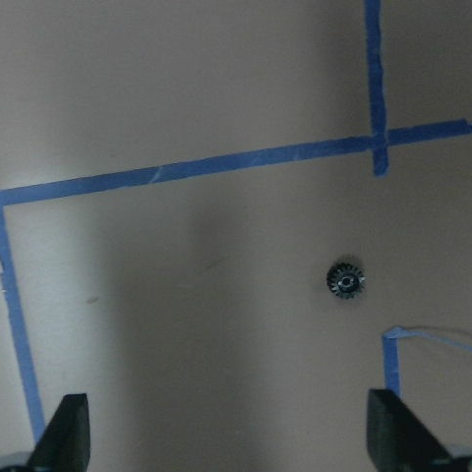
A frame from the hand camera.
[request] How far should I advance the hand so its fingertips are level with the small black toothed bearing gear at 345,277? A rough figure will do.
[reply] 14 centimetres.
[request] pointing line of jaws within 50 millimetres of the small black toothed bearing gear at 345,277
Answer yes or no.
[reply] No.
